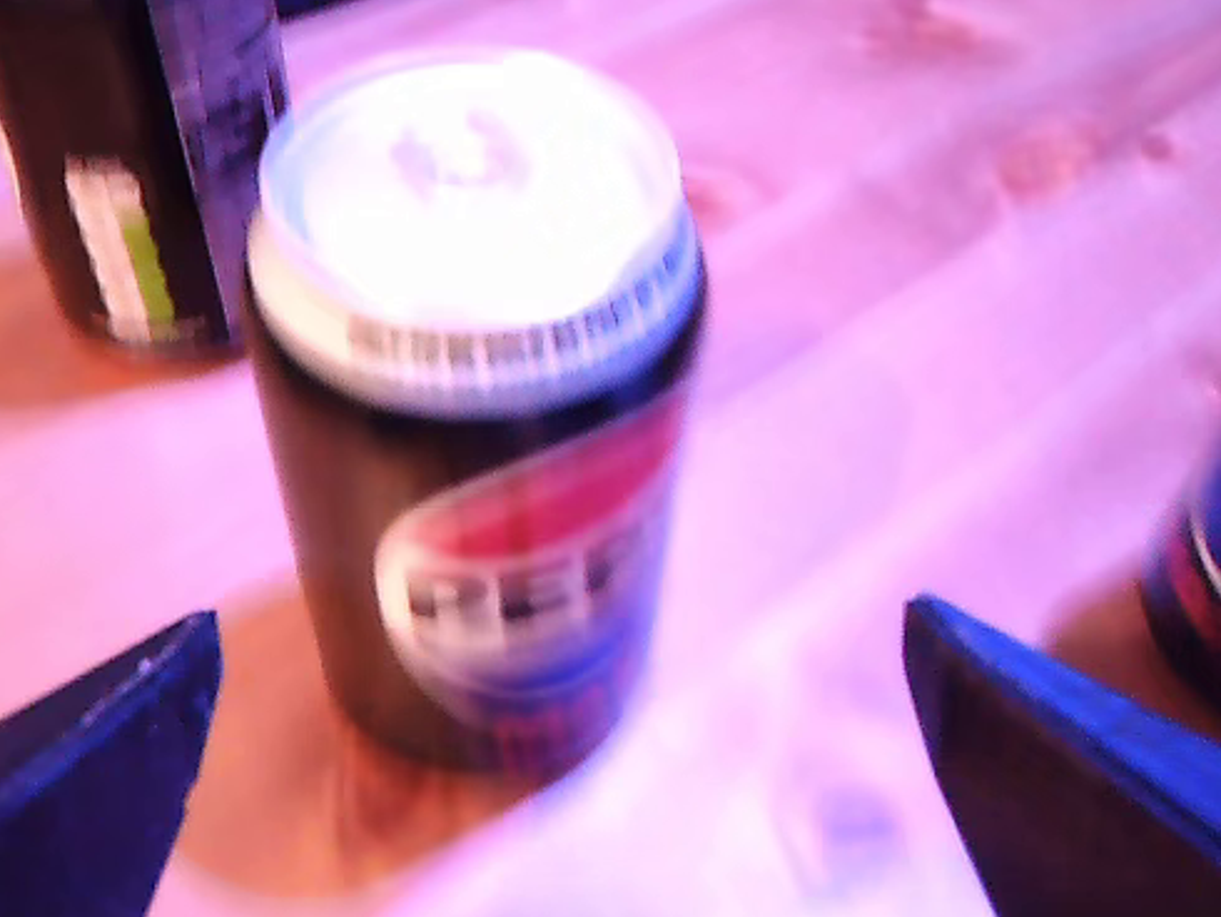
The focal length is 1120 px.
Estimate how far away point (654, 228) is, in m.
0.139
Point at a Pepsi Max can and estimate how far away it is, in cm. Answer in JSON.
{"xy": [479, 292], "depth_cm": 13.0}
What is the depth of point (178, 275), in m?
0.255
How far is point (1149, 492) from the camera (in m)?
0.253
